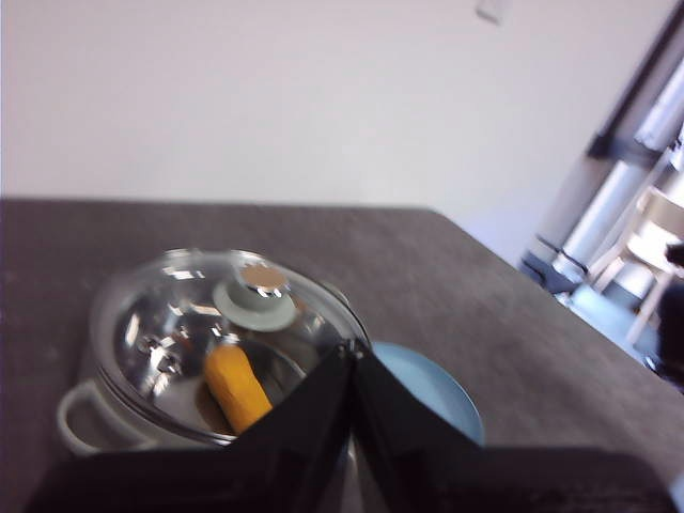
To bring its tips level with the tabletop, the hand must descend 334 mm.
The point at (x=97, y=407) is 118 mm above the tabletop.
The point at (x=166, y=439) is 132 mm above the tabletop.
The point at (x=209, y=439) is 142 mm above the tabletop.
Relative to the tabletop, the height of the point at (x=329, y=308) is 131 mm.
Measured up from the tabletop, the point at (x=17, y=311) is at 0 mm.
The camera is 418 mm above the tabletop.
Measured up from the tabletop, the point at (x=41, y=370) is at 0 mm.
